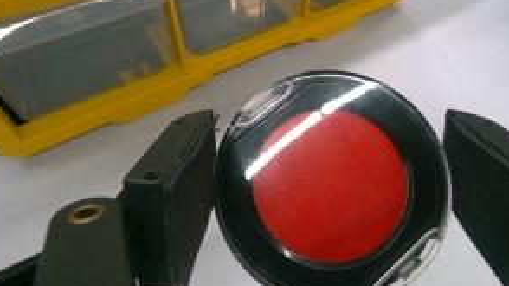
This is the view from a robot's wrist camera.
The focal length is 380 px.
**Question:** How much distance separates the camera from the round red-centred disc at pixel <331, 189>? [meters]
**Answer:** roughly 0.083 m

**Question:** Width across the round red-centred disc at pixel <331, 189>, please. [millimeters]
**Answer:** roughly 34 mm

